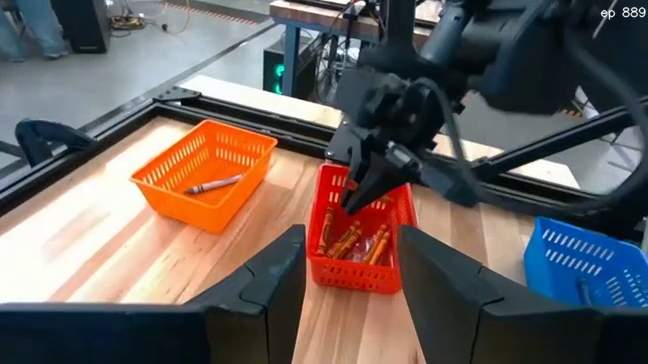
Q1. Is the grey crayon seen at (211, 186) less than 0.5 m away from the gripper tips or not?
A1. yes

